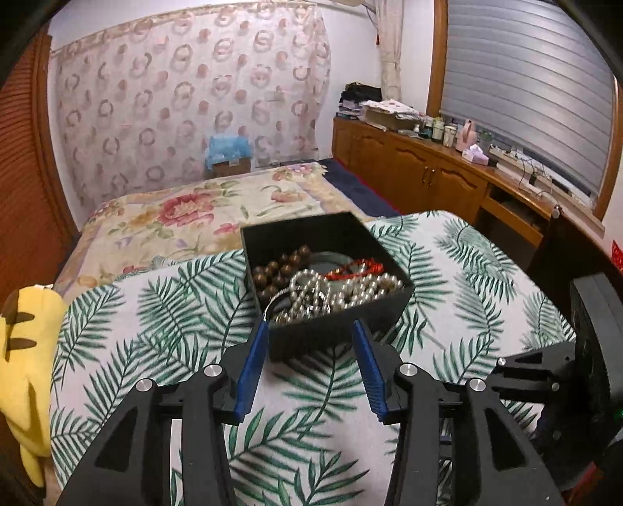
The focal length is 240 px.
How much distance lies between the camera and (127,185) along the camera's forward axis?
1442 millimetres

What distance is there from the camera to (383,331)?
219mm

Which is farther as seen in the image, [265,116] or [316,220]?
[265,116]

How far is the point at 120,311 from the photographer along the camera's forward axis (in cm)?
20.8

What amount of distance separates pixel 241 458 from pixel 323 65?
2.32m

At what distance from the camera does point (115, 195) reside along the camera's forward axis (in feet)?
4.67

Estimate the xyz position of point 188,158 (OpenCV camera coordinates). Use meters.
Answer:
(-0.988, -0.855, 1.607)

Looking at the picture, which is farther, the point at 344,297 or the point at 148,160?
the point at 148,160

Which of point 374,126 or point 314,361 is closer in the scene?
point 314,361

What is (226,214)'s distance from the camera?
36.17 inches

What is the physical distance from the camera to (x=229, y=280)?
0.26 metres

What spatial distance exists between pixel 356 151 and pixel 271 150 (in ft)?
2.39

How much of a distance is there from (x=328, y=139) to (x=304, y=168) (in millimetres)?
997

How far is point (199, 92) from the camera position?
1.31 meters

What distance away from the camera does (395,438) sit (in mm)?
140

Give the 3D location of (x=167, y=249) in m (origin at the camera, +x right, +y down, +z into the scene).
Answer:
(-0.501, -0.055, 0.726)

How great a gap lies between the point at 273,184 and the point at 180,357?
1.08 m
